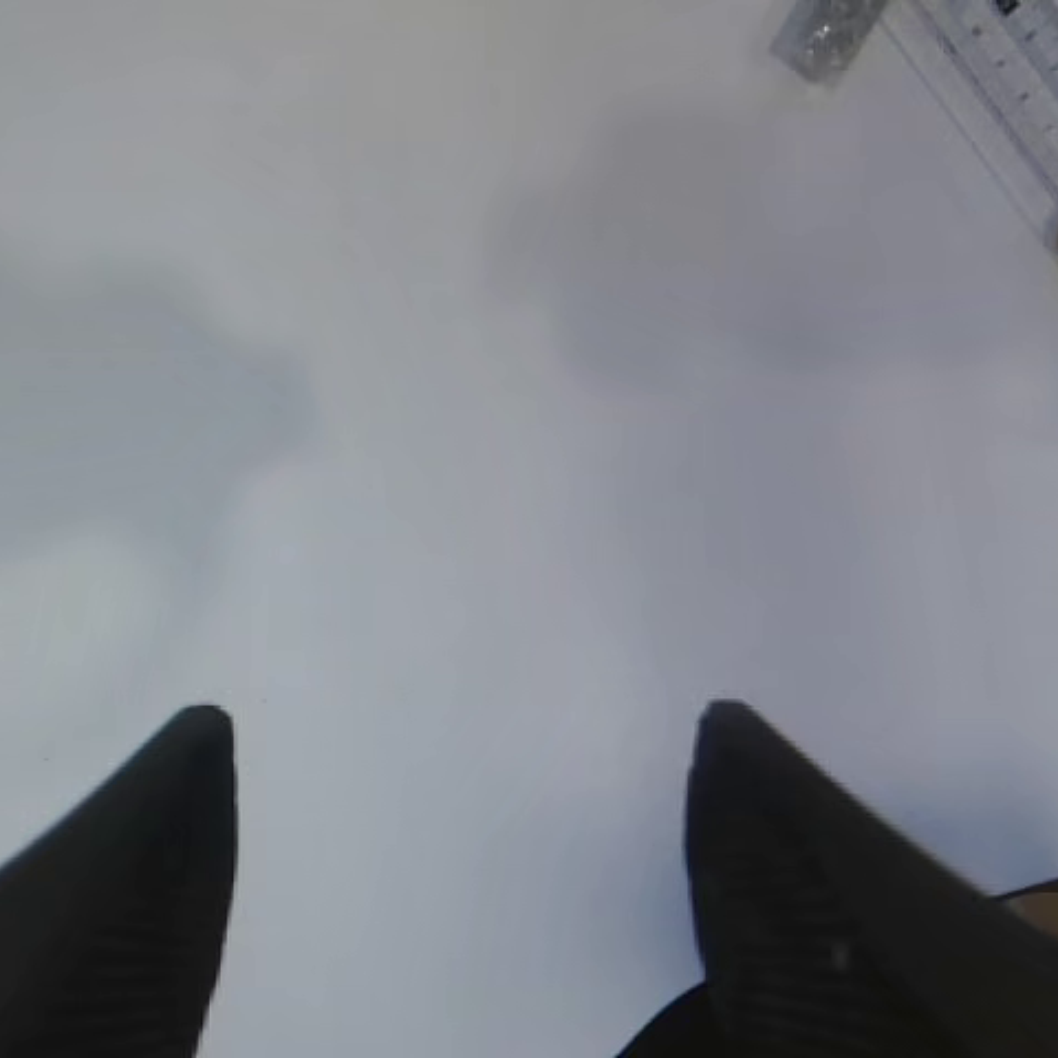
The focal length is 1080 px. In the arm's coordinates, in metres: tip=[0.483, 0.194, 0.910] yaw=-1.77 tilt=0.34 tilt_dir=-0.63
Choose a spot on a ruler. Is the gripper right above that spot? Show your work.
Ruler: at (1003, 65)
Going straight down, the gripper lands at: (365, 583)
Gap right in the picture: about 0.163 m
Gap up in the picture: about 0.133 m
Picture right, in the arm's axes = (cos(yaw), sin(yaw)) = (cos(-1.77), sin(-1.77)) = (-0.198, -0.980)
Picture up, in the arm's axes = (-sin(yaw), cos(yaw)) = (0.980, -0.198)
Move = gap right * picture right + gap up * picture up = 0.163 * (-0.198, -0.980) + 0.133 * (0.980, -0.198) = (0.098, -0.186) m
Goal = tip + move = (0.483, 0.194) + (0.098, -0.186) = (0.581, 0.008) m
Length of the move = sqrt(0.098^2 + (-0.186)^2) = 0.210 m
Lined up (within 0.02 m)? 0.210 >= 0.02, so no
